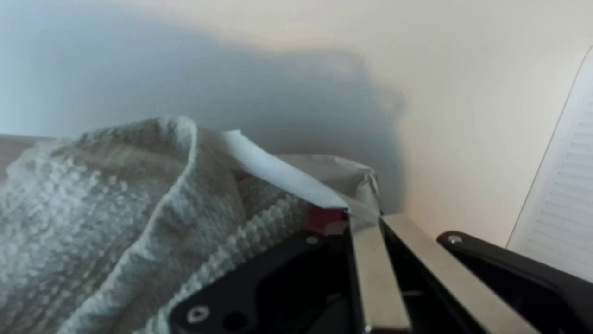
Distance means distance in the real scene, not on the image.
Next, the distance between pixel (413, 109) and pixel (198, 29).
around 13.0 cm
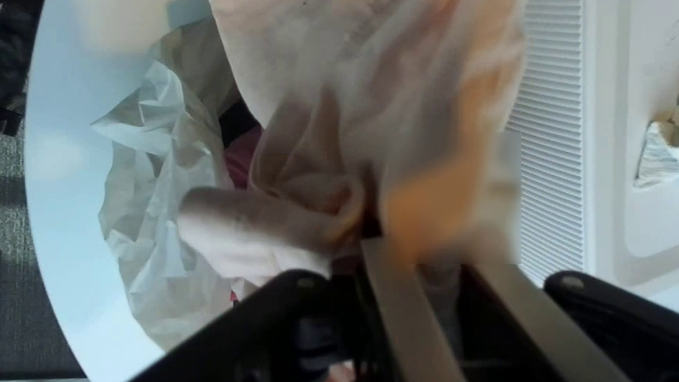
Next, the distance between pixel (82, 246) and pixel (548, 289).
around 42.5 cm
